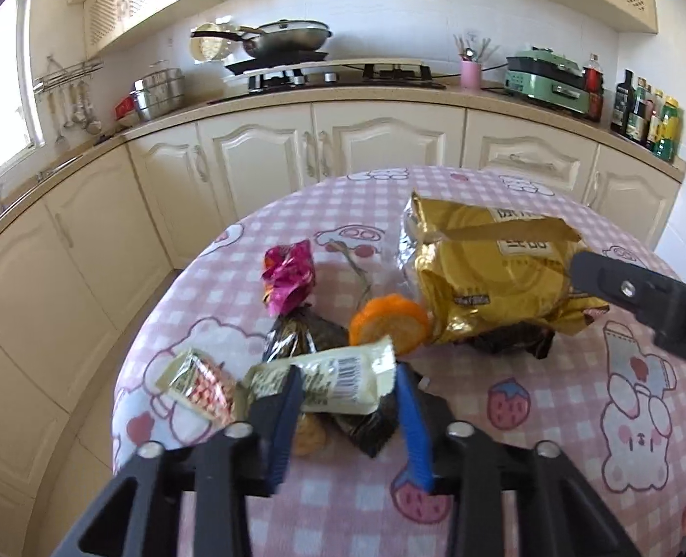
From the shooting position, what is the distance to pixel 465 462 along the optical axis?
5.9 centimetres

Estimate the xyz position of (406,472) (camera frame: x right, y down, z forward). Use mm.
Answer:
(28, 87, 114)

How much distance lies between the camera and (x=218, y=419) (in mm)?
136

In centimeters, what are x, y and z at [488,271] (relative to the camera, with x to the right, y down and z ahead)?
(7.2, -0.4, 13.8)

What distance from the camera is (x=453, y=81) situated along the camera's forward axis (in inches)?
38.34

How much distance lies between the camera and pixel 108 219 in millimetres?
895

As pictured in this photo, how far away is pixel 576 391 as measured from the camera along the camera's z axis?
130 millimetres

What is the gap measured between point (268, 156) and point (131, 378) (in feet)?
2.730

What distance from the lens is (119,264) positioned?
38.87 inches

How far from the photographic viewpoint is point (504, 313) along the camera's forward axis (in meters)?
0.130

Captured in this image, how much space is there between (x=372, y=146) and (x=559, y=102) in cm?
60.5

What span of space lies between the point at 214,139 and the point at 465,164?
0.770 m

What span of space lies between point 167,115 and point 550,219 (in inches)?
52.01

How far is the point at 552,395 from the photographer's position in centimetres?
13.2

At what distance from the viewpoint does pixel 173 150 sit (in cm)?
89.6

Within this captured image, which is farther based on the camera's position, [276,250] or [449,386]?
[276,250]

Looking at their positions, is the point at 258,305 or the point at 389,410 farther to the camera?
the point at 258,305

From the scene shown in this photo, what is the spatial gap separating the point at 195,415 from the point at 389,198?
0.893 feet

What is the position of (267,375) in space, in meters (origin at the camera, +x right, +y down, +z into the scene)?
(-0.036, 0.046, 0.135)

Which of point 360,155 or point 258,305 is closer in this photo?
point 258,305

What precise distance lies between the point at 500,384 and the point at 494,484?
0.354 feet

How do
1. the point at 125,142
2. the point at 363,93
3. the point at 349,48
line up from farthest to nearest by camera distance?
1. the point at 349,48
2. the point at 125,142
3. the point at 363,93

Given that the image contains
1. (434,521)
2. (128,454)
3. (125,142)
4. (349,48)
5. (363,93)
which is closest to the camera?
(434,521)
